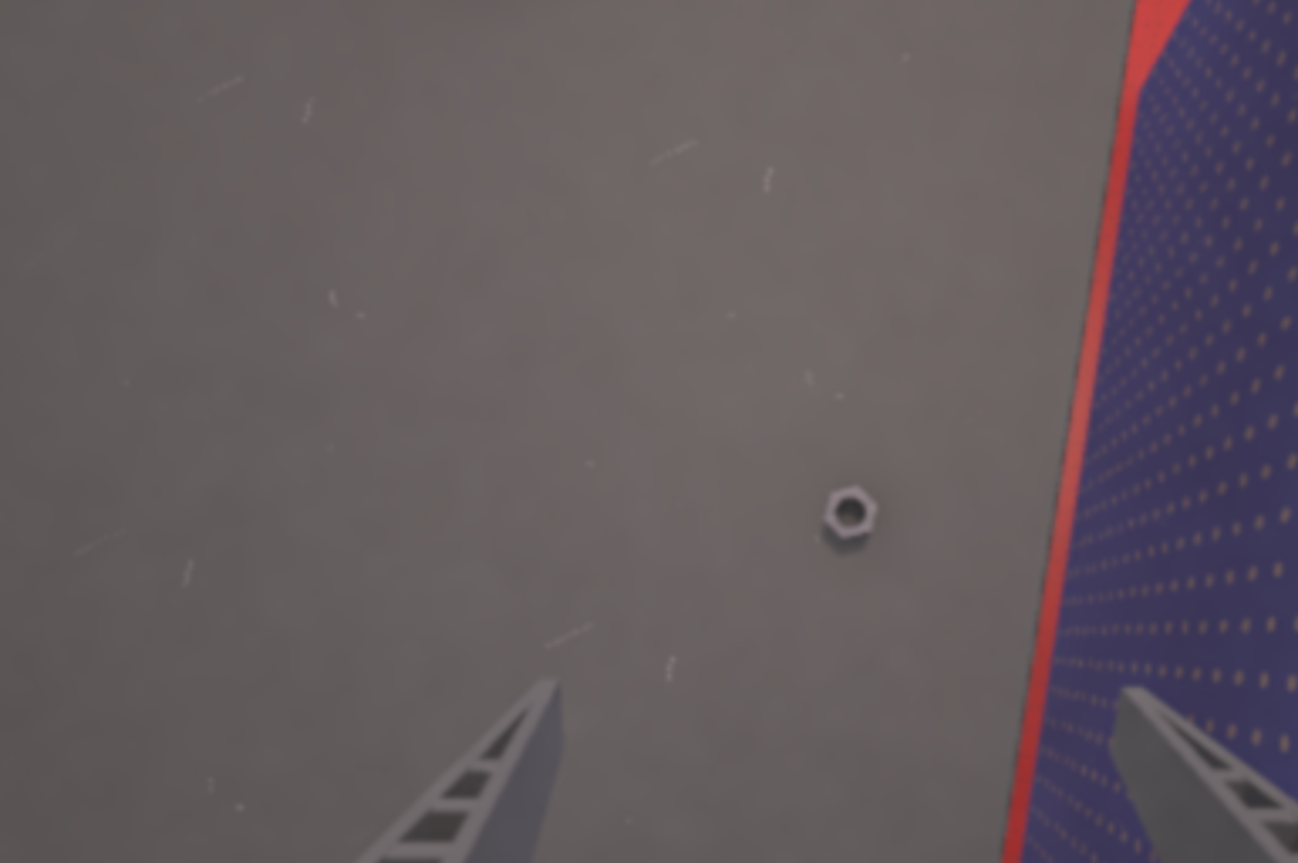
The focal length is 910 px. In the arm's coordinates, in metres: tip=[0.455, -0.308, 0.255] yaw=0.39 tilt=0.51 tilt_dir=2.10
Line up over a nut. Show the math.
Nut: pixel (851, 497)
Spot straight below the gripper: (833, 663)
Error right in the image ~ 0.006 m
Error up in the image ~ 0.067 m
Image right, in the arm's axes = (cos(yaw), sin(yaw)) = (cos(0.39), sin(0.39)) = (0.925, 0.380)
Image up, in the arm's axes = (-sin(yaw), cos(yaw)) = (-0.380, 0.925)
Move = error right * image right + error up * image up = 0.006 * (0.925, 0.380) + 0.067 * (-0.380, 0.925) = (-0.020, 0.064) m
Goal = tip + move = (0.455, -0.308) + (-0.020, 0.064) = (0.435, -0.244) m
Distance to move = sqrt((-0.020)**2 + 0.064**2) = 0.067 m
Lined up before moving (within 0.02 m)? 0.067 >= 0.02, so no
